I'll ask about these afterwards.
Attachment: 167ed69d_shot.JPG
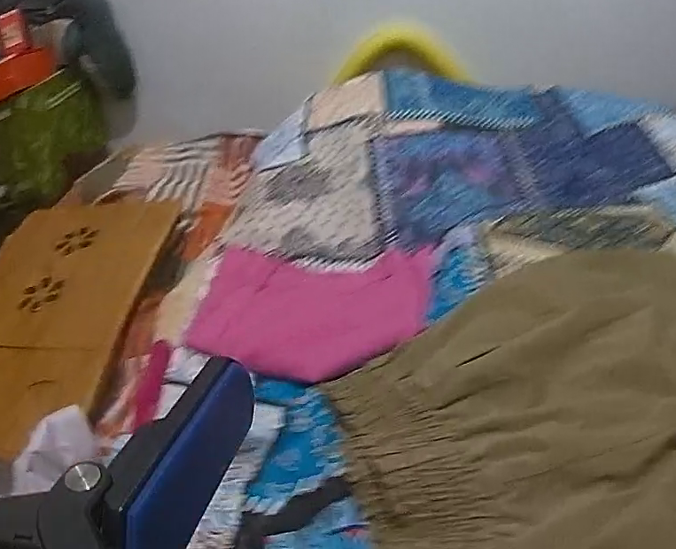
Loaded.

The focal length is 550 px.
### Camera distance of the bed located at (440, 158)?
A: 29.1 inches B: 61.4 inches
A

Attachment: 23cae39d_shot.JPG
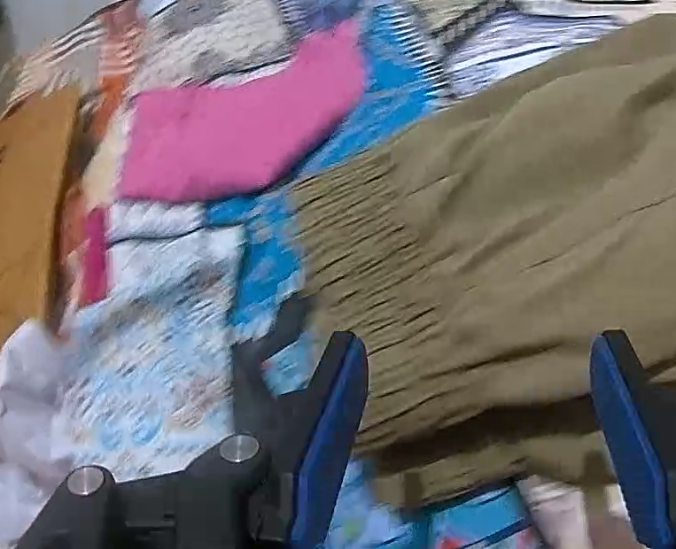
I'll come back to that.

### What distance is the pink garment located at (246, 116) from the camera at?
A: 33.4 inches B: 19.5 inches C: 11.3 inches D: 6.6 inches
B

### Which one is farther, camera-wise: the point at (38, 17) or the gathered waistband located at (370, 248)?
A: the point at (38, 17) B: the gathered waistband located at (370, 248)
A

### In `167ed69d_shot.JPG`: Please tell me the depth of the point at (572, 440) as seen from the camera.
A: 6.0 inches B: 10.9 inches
B

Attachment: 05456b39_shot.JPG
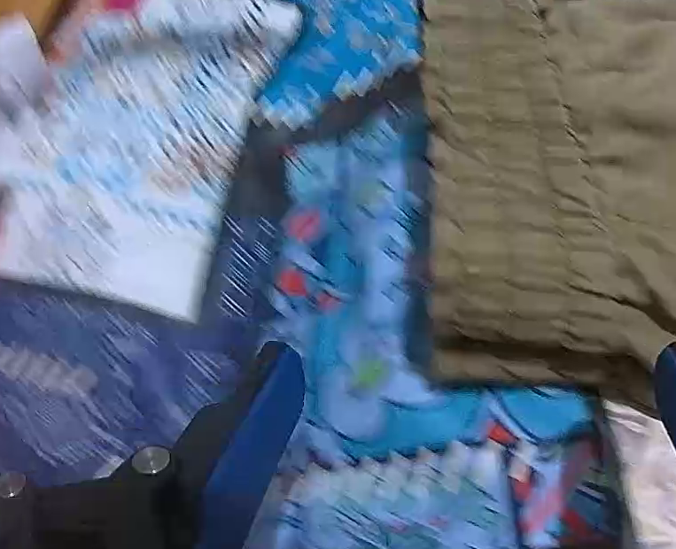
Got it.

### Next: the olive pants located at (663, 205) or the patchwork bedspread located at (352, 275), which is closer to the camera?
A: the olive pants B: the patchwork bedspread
A

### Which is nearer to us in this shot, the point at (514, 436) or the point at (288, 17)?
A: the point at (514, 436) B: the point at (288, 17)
A

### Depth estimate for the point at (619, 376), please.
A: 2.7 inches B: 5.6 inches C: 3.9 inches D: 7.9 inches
B

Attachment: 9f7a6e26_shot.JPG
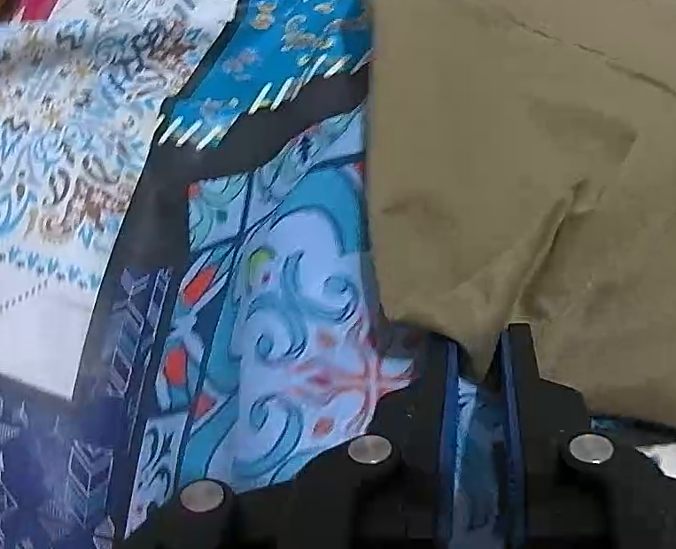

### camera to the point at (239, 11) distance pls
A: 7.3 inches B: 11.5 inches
B

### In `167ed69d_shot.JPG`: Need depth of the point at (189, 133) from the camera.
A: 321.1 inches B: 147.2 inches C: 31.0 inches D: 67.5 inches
D

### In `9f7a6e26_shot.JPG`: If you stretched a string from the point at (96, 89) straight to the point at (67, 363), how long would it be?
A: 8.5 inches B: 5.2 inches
B

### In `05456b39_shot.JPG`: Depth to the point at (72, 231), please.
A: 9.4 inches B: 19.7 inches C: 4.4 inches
A

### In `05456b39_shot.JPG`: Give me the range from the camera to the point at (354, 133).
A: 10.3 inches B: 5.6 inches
A

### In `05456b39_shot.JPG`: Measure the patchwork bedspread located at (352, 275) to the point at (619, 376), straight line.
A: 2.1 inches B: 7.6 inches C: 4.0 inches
C

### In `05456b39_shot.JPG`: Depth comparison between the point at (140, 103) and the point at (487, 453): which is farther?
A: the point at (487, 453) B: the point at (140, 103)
B

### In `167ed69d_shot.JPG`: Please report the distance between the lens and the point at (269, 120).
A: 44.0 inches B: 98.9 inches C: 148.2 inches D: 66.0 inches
D

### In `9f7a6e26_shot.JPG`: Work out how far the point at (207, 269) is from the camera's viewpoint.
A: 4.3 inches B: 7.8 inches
B

